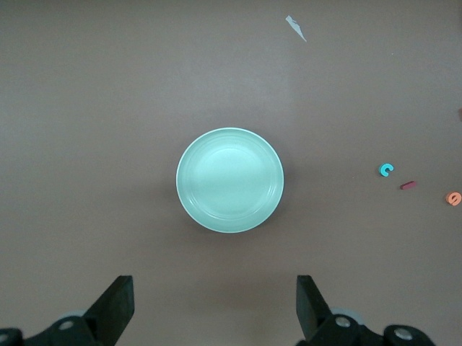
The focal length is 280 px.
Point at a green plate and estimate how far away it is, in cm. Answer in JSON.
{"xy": [229, 174], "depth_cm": 53.7}
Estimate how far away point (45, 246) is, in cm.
56.2
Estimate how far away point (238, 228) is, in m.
0.537
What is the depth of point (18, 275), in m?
0.572
